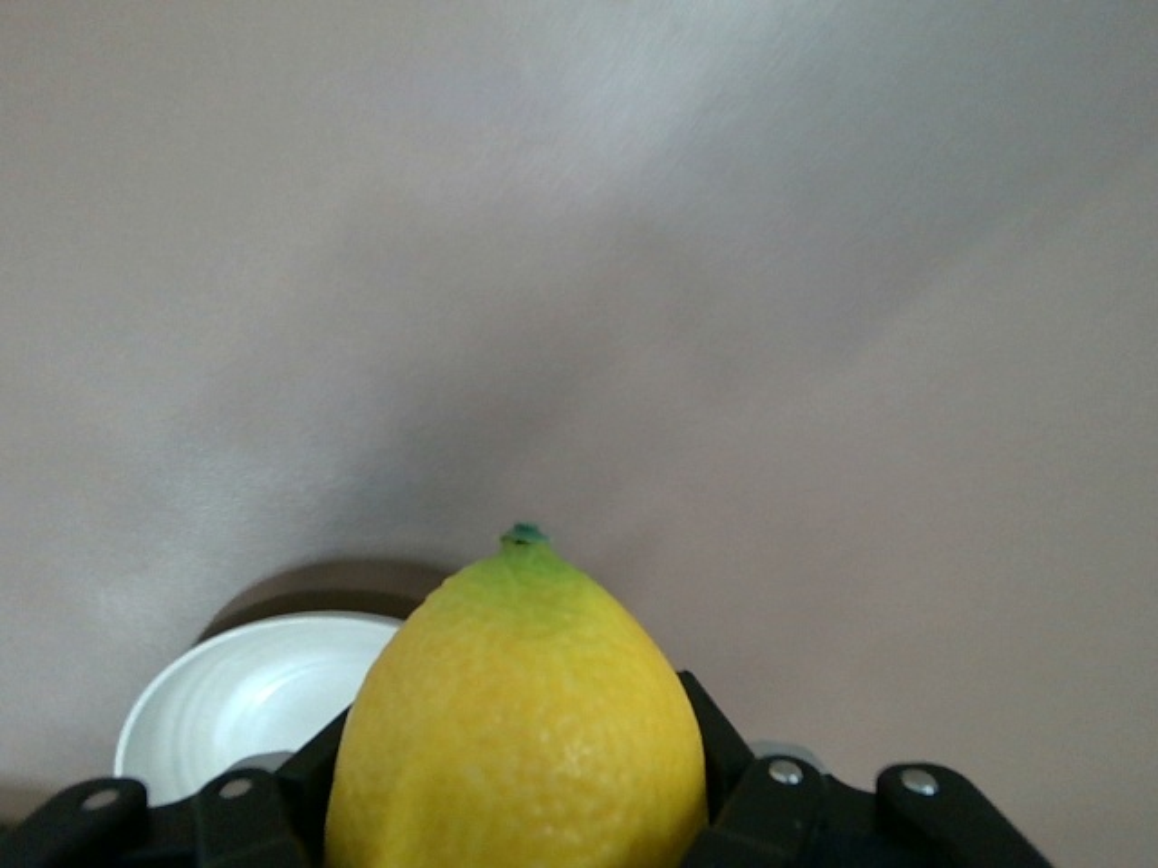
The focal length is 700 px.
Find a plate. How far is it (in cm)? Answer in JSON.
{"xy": [256, 691], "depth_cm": 28.3}
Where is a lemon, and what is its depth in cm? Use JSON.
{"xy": [520, 733], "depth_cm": 11.0}
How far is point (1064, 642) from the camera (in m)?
0.30
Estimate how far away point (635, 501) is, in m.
0.27
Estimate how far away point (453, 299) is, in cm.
24.7
